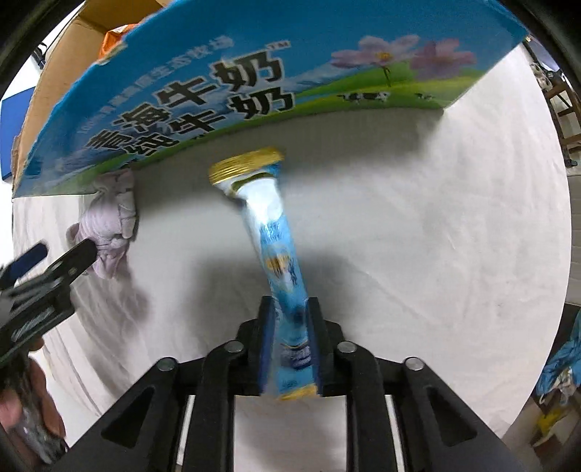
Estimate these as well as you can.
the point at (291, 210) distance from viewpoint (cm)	13
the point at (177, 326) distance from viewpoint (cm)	15
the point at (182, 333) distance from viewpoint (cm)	15
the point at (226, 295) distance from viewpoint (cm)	14
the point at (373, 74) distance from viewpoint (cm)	8
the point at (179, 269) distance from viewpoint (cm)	15
